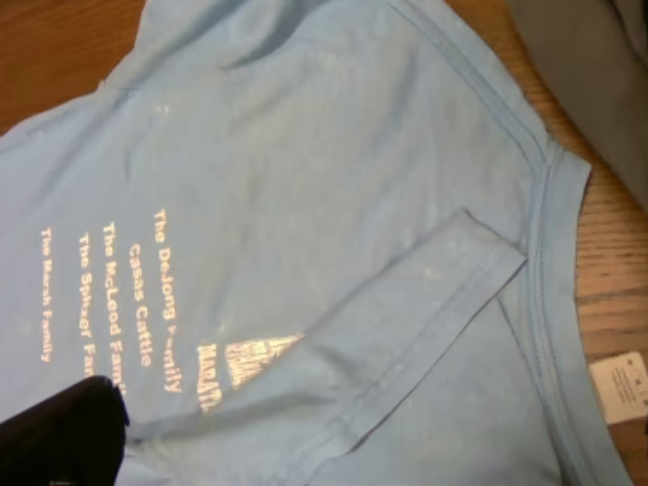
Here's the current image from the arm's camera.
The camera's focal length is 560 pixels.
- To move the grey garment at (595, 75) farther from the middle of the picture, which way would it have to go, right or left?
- Right.
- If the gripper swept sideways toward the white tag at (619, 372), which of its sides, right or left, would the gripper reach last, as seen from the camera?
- Right.
